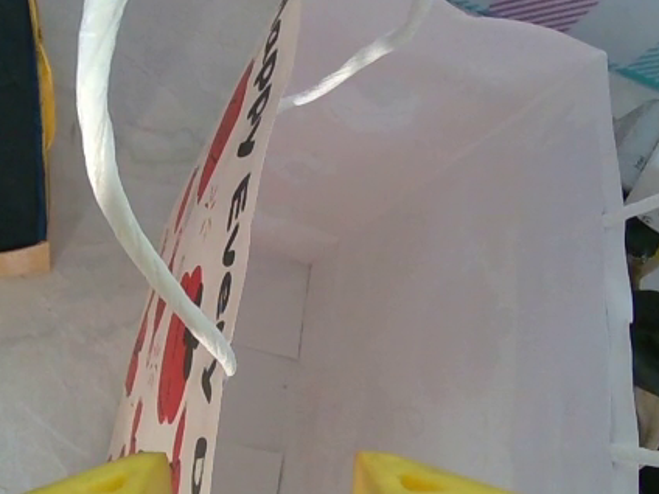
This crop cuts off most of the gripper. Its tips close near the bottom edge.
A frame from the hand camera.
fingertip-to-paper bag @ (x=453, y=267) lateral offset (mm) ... 85 to the right
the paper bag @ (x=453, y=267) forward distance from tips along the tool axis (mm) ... 167
